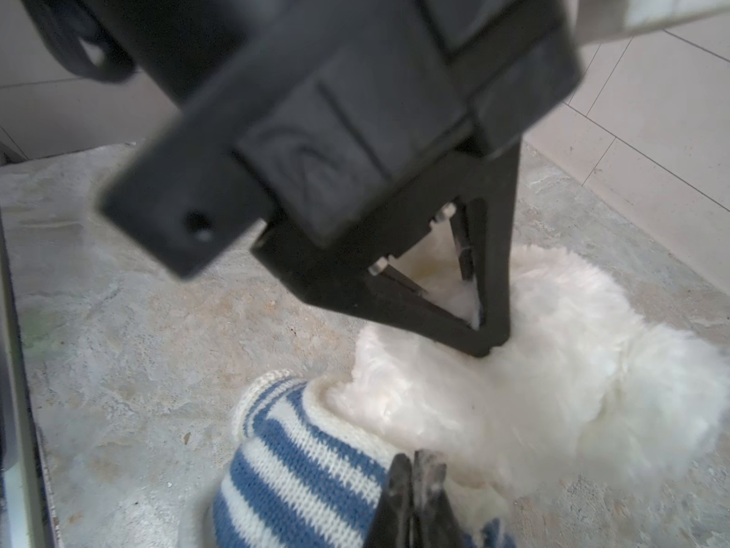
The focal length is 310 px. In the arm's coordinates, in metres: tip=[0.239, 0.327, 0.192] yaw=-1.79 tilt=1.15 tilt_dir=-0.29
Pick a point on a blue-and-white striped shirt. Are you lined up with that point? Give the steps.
Blue-and-white striped shirt: at (291, 469)
Where the gripper would land if lowered straight down: (367, 524)
Gap right in the image ~ -0.036 m
Gap up in the image ~ 0.003 m
Image right, in the arm's axes = (cos(yaw), sin(yaw)) = (cos(-1.79), sin(-1.79)) = (-0.217, -0.976)
Image up, in the arm's axes = (-sin(yaw), cos(yaw)) = (0.976, -0.217)
Move = gap right * image right + gap up * image up = -0.036 * (-0.217, -0.976) + 0.003 * (0.976, -0.217) = (0.011, 0.034) m
Target = tip + move = (0.239, 0.327) + (0.011, 0.034) = (0.250, 0.361) m
Distance to move = sqrt(0.011**2 + 0.034**2) = 0.036 m
Lined up (within 0.02 m)? 0.036 >= 0.02, so no
